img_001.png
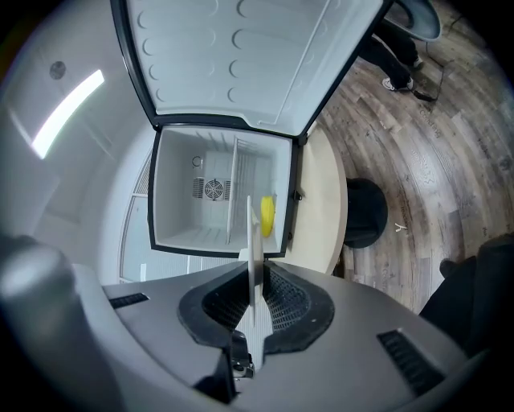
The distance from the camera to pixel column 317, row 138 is 28.8 centimetres.
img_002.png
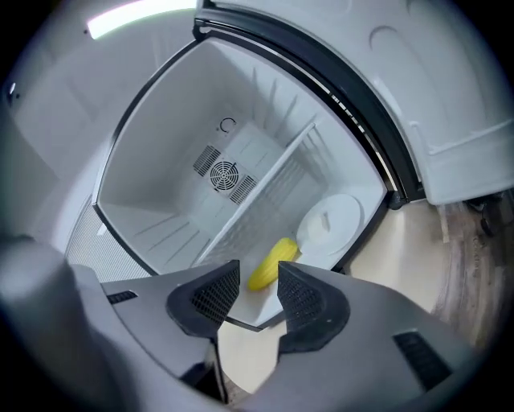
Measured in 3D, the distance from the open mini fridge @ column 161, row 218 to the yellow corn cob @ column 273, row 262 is 28.3 centimetres.
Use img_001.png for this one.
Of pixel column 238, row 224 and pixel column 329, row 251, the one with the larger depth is pixel column 238, row 224.
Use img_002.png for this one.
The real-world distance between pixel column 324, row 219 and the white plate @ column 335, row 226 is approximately 3.4 centimetres.
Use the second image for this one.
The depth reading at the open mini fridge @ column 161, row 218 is 25.2 centimetres.
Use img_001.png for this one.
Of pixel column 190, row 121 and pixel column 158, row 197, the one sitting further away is pixel column 158, row 197.
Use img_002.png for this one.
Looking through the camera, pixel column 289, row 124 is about 20.9 centimetres away.
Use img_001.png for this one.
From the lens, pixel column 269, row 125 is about 24.3 centimetres away.
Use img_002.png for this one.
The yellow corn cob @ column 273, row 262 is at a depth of 23.8 centimetres.
